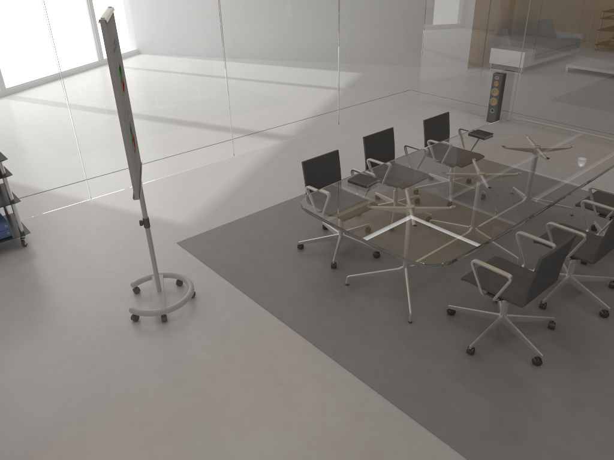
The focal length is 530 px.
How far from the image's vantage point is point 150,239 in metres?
3.84

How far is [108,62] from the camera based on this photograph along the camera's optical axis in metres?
2.94

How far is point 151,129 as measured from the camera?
5995 millimetres

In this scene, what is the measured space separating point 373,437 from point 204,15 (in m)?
4.87

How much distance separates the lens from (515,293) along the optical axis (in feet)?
11.1

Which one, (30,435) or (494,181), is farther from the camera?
(494,181)

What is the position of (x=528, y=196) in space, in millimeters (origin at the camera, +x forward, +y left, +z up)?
(3960, -1650, 252)

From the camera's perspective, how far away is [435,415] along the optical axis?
3.07 metres

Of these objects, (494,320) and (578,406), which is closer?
(578,406)

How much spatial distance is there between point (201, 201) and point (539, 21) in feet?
16.6

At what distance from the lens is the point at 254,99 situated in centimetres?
678

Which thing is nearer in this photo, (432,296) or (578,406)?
(578,406)

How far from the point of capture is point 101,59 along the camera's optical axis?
5.37m

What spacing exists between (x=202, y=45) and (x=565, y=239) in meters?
4.32

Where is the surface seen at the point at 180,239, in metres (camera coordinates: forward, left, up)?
(4.99, 1.18, -0.09)

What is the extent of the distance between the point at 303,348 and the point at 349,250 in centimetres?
133

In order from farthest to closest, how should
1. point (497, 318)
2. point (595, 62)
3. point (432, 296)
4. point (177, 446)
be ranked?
point (595, 62), point (432, 296), point (497, 318), point (177, 446)

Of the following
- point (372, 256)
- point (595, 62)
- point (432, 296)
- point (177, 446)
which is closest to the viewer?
point (177, 446)

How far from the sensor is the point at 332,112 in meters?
7.76

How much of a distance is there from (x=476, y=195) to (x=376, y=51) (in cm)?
462

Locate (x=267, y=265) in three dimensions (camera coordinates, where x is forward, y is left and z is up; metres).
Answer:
(4.54, 0.34, -0.30)

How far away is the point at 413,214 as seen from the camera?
3.74 metres

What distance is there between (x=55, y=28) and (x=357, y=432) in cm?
450
